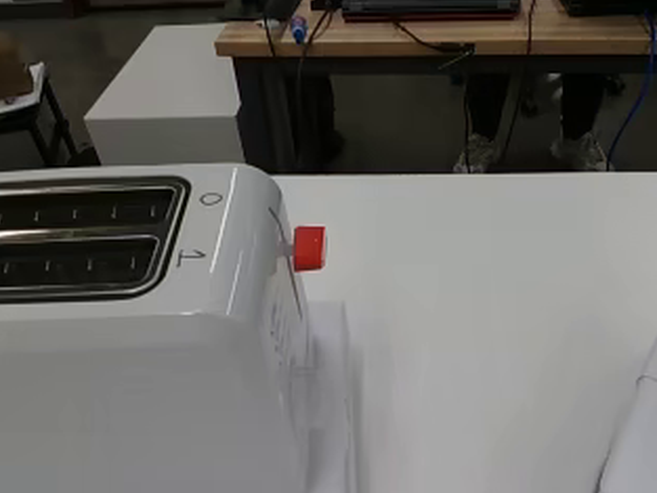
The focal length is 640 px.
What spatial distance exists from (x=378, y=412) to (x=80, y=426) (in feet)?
0.83

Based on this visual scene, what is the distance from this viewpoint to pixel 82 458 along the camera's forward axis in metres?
0.37

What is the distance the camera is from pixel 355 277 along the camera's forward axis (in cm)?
64.6

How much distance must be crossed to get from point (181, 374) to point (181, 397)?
18mm

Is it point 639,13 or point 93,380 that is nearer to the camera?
point 93,380

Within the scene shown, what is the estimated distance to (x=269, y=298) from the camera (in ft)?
1.15

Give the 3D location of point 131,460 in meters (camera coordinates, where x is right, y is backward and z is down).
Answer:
(-0.113, -0.369, 0.123)

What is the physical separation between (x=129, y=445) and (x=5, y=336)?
9.4 centimetres

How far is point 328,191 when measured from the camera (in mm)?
758

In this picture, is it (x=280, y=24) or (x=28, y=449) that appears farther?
(x=280, y=24)

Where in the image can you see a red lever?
(307,248)

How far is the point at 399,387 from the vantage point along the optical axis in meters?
0.55

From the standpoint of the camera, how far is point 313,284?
643 mm

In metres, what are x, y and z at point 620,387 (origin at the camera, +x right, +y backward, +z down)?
(0.240, -0.529, 0.116)

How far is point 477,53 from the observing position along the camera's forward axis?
1.02 meters

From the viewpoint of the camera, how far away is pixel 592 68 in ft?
3.33

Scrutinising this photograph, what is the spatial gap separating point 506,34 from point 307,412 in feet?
2.55

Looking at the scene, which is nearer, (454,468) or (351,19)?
(454,468)
